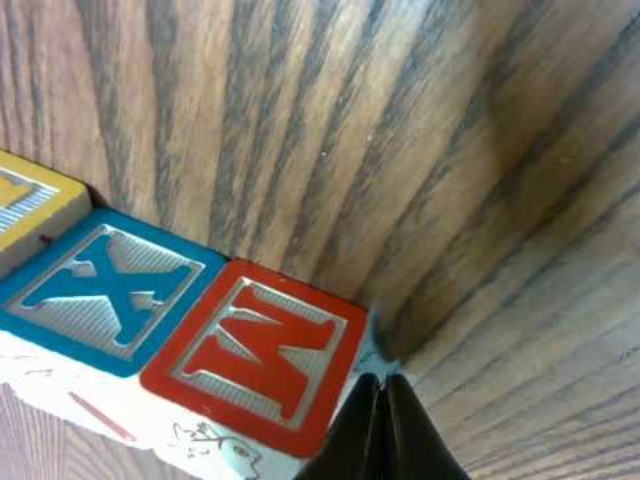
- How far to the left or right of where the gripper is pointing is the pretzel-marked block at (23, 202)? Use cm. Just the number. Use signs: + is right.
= -6.5
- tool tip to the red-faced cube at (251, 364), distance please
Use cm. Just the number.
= 3.3
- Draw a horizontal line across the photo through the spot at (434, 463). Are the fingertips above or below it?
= above
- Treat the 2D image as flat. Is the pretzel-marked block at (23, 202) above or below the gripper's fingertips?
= above
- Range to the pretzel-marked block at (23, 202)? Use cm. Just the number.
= 7.8
